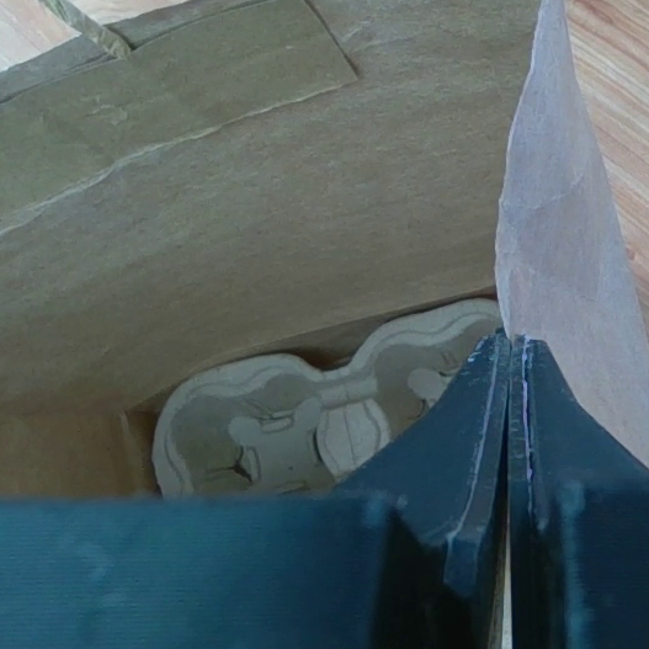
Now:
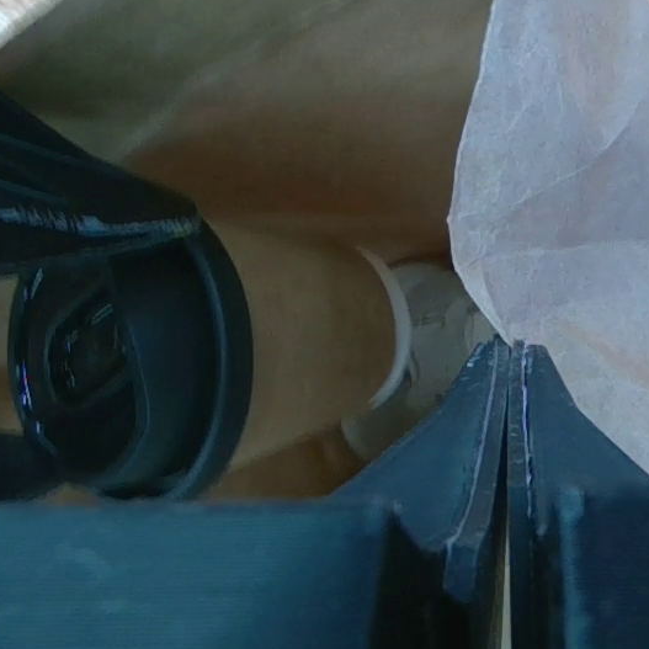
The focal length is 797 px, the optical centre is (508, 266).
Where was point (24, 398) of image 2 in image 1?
moved
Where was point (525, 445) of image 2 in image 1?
on the gripper
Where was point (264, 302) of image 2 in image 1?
moved
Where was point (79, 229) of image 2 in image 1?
moved
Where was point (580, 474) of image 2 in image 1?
on the gripper
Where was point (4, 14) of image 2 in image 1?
out of view
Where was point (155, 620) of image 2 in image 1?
on the gripper
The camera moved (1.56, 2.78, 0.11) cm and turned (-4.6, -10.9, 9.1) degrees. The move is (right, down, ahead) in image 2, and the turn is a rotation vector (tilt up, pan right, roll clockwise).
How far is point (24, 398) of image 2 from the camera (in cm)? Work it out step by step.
Same point in image 1: it moved, so can't triangulate
Estimated depth ≈ 21.3 cm
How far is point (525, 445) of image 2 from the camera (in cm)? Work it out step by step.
Same point in image 1: it moves with the camera, so can't triangulate
Estimated depth ≈ 9.4 cm
